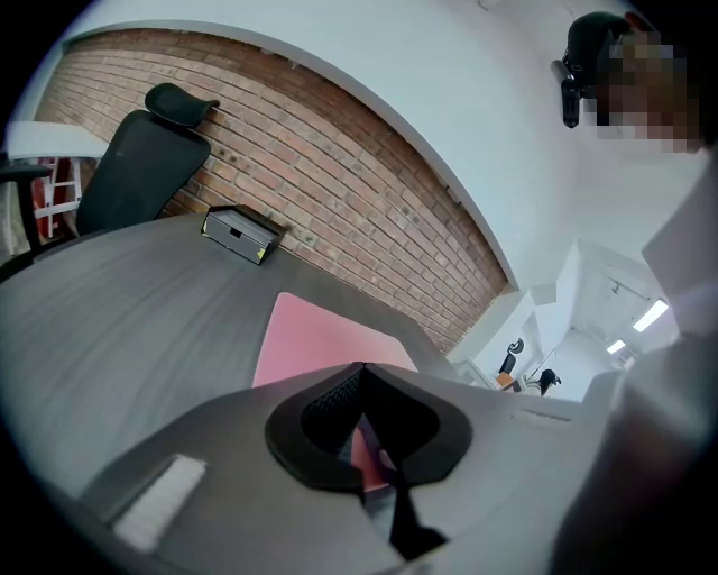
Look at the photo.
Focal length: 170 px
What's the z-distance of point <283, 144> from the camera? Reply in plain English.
In this image, the depth of point <283, 144> is roughly 20.1 inches.
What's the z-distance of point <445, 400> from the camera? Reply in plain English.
In this image, the depth of point <445, 400> is roughly 2.3 inches.
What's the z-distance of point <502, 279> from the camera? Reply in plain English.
In this image, the depth of point <502, 279> is roughly 44.7 inches.
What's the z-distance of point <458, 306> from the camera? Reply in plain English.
In this image, the depth of point <458, 306> is roughly 43.6 inches.
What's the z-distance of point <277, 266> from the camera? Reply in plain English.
In this image, the depth of point <277, 266> is roughly 20.1 inches.
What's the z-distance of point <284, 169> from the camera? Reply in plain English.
In this image, the depth of point <284, 169> is roughly 21.7 inches.
